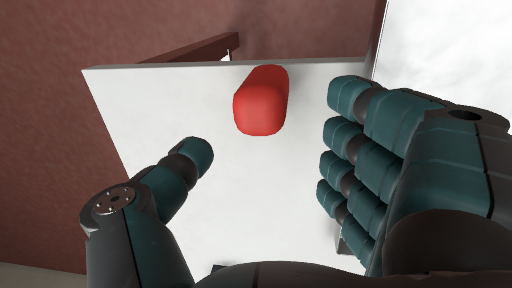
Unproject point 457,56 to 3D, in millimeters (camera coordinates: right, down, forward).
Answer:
(262, -114, 293)

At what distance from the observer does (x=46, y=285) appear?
2.787 meters

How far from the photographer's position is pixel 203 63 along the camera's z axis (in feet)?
1.239

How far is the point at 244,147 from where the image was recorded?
425mm

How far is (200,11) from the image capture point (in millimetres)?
1088

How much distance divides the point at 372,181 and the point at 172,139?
396 millimetres

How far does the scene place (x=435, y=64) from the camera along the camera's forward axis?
301 mm

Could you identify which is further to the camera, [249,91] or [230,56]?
[230,56]

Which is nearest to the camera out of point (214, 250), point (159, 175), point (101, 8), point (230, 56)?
point (159, 175)

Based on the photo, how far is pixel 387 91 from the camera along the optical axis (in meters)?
0.109

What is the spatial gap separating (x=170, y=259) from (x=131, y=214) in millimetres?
30

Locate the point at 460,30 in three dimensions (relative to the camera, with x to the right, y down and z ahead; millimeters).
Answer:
(253, -141, 278)

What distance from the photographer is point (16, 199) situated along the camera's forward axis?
2.223 meters

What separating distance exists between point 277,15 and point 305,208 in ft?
3.034

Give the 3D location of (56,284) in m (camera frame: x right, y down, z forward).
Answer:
(-2.476, 1.743, 2.790)

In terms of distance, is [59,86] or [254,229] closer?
[254,229]

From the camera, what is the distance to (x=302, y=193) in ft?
1.511

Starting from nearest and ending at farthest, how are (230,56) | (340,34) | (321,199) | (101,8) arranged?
(321,199) → (230,56) → (340,34) → (101,8)

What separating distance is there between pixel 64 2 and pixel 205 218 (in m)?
1.411

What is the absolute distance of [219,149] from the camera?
17.22 inches

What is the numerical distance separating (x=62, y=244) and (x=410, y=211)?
3.533m

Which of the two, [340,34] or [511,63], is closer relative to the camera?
[511,63]

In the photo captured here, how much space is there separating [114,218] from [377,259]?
104 mm
